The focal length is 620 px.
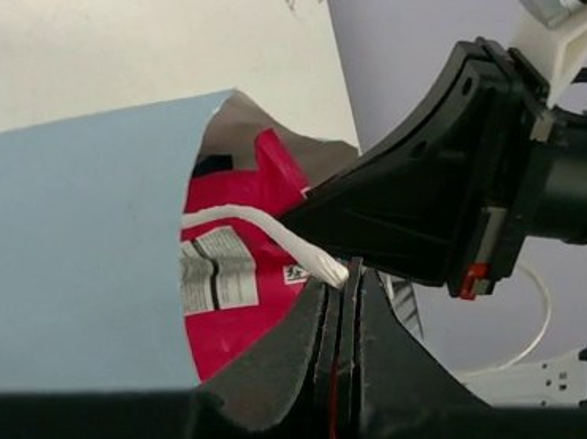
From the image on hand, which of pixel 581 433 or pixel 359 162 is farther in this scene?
pixel 359 162

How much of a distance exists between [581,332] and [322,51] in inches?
21.39

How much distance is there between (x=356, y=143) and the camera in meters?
0.90

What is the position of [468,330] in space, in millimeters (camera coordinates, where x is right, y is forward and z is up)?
(275, 947, -174)

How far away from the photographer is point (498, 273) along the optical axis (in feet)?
0.85

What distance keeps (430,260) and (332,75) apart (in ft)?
2.05

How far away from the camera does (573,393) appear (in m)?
0.51

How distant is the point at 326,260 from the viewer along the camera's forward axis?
0.927ft

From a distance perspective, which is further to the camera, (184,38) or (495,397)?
(184,38)

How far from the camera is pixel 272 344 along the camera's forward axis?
3.90 inches

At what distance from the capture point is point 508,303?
901mm

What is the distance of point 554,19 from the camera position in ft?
0.73

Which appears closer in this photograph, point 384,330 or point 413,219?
point 384,330

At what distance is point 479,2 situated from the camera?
2.621ft

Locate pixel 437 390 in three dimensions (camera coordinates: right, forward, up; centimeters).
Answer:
(1.8, 7.8, -2.2)

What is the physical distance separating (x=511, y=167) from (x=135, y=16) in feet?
1.45

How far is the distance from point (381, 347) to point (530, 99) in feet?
0.55

